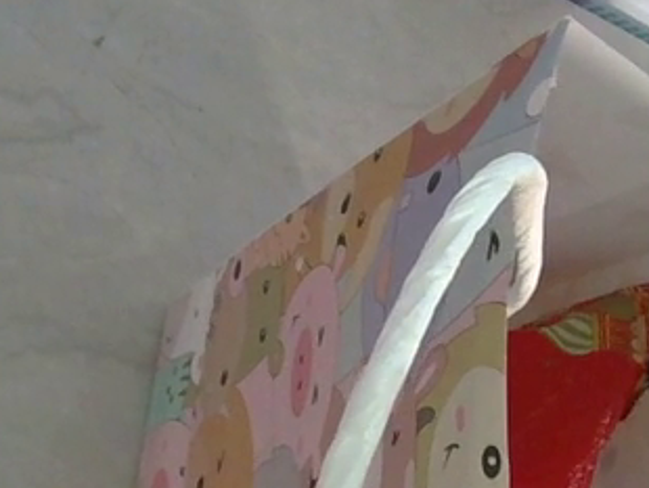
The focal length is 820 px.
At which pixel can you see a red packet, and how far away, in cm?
(566, 436), 24.2 cm

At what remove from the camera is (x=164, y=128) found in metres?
0.435

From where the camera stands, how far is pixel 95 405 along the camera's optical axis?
1.217 feet

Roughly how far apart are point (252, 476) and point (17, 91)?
0.807ft

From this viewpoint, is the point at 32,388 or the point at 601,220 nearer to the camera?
the point at 601,220

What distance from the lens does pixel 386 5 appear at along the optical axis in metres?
0.539

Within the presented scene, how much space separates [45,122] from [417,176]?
0.849 feet

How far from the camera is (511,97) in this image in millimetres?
179

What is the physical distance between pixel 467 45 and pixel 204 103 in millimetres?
203

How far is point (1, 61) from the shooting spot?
40.5 centimetres

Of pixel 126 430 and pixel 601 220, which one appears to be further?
pixel 126 430

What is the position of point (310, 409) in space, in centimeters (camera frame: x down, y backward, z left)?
(4.7, -23.2, 0.4)

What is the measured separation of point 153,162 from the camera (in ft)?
1.397

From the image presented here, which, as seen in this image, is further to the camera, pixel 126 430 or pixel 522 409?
pixel 126 430

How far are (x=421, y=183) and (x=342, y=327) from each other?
0.047 metres

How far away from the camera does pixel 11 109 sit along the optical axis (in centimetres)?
39.9

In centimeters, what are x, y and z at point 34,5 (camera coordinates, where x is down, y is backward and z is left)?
(-12.3, -42.4, 14.9)

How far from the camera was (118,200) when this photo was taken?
0.410 m
